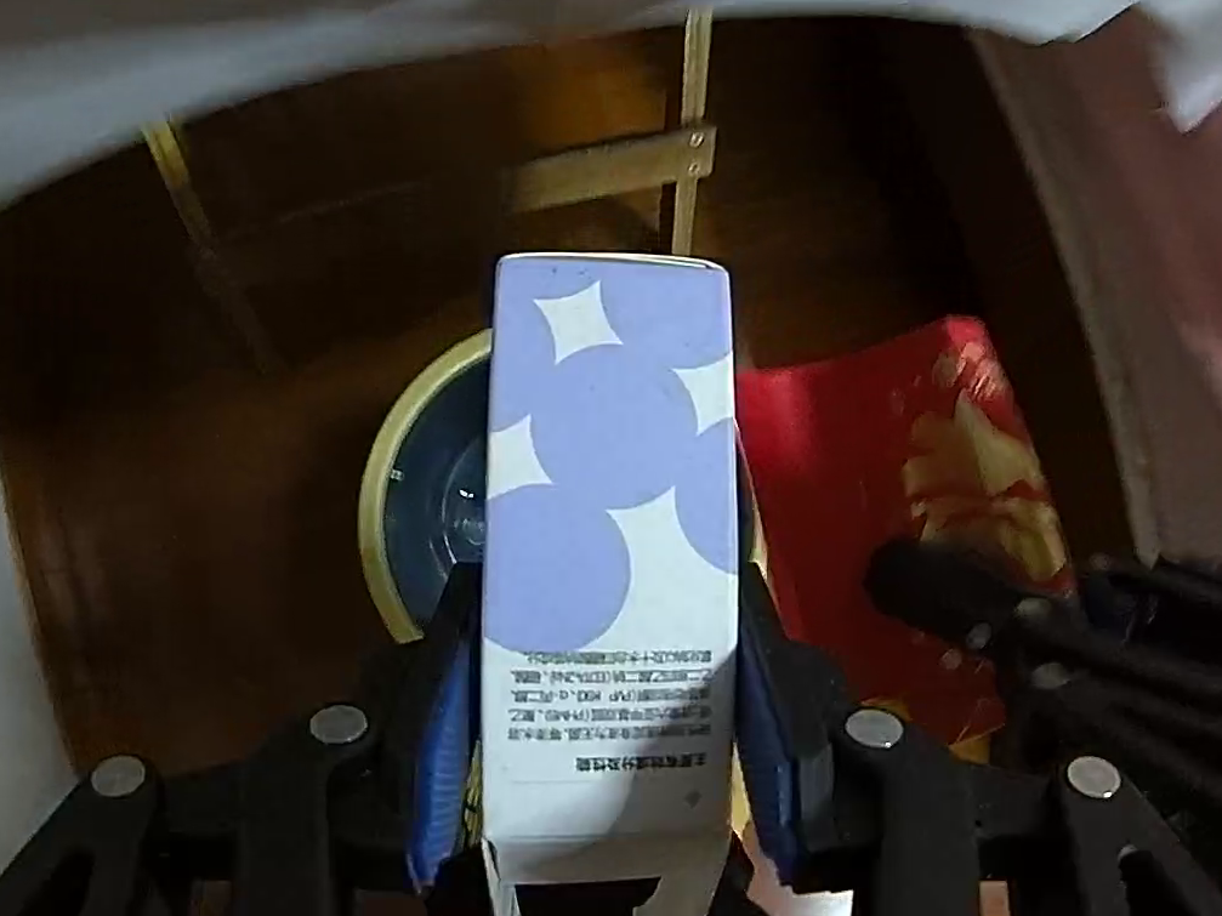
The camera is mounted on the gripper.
In reality, the package seen at (613, 445) is 3.3 cm wide.
